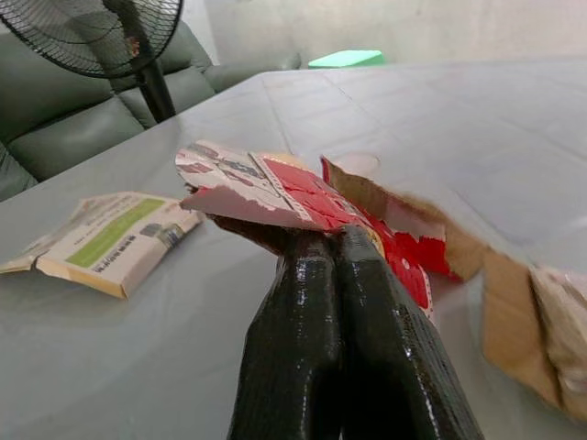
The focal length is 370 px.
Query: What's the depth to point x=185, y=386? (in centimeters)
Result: 18.4 centimeters
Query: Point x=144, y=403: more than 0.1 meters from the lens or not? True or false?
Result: true
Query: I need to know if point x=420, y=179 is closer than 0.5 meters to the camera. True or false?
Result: true
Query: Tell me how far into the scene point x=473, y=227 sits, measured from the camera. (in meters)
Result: 0.247 meters
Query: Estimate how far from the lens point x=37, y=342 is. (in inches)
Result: 9.1 inches
